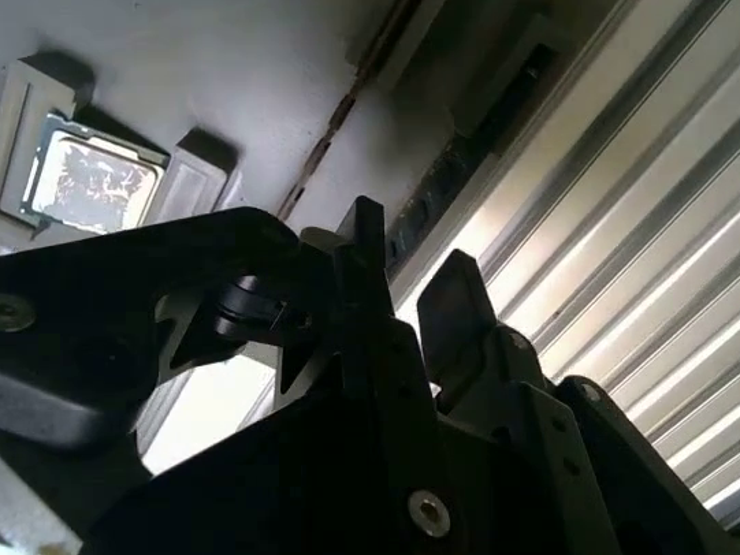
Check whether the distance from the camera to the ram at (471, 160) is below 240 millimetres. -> Yes
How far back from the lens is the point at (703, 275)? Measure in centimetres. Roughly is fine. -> It's about 20 centimetres away.
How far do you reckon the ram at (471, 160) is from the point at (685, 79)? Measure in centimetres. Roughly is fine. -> Somewhere around 8 centimetres.
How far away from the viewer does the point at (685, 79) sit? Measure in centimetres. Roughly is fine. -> It's about 16 centimetres away.
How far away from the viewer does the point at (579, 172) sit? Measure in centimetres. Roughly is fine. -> 18 centimetres from the camera.
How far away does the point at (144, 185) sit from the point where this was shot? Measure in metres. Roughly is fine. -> Estimated at 0.17 metres.
